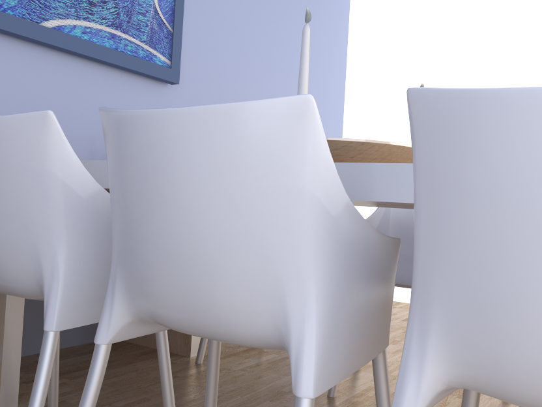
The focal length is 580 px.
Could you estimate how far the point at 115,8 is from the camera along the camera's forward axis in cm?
245

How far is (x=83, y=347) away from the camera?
243 cm

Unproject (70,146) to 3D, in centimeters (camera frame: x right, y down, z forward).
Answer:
(-40, -11, 115)

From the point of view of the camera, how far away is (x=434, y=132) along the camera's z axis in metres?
0.69

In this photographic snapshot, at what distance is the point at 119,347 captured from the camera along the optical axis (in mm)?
2449

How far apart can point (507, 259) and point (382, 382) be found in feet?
1.75

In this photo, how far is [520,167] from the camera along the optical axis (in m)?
0.61

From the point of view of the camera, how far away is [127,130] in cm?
93

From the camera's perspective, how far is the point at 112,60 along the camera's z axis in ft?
8.02

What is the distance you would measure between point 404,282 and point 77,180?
1199 mm

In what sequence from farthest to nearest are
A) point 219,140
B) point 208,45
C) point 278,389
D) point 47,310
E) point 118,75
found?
point 208,45, point 118,75, point 278,389, point 47,310, point 219,140

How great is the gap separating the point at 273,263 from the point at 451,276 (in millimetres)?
259

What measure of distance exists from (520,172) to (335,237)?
0.32 metres

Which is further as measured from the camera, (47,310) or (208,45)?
(208,45)

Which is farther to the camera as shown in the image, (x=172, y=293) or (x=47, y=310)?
(x=47, y=310)

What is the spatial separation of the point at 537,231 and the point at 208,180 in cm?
45

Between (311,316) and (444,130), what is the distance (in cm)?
33

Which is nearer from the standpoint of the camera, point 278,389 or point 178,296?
point 178,296

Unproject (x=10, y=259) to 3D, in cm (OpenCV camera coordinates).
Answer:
(-53, 11, 119)

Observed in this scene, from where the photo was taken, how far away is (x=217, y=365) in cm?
133

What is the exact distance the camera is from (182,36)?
9.51ft

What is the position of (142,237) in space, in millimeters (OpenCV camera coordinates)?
(-210, 55, 947)

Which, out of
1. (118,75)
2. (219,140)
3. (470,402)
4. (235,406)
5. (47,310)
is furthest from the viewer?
(118,75)
